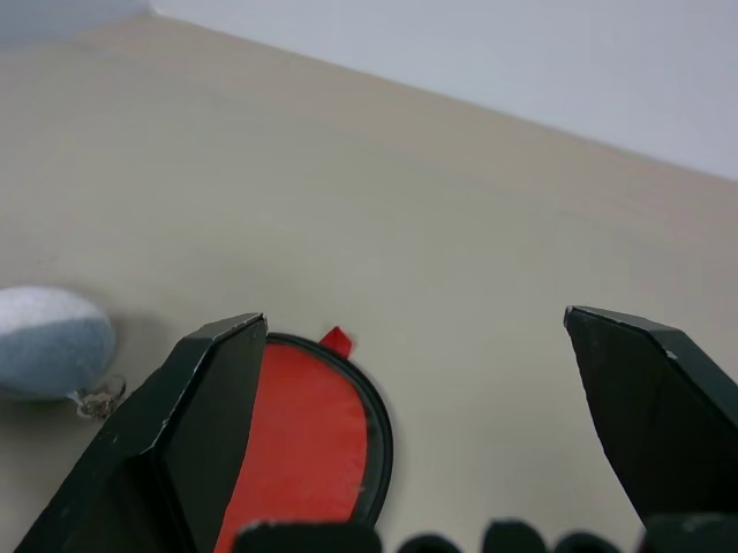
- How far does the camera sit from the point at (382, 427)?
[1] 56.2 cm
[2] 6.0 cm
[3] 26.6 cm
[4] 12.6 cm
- [3]
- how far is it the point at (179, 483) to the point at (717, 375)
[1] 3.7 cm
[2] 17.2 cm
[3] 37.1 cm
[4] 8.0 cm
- [4]
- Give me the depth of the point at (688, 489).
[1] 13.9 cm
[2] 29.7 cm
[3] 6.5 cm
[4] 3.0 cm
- [3]
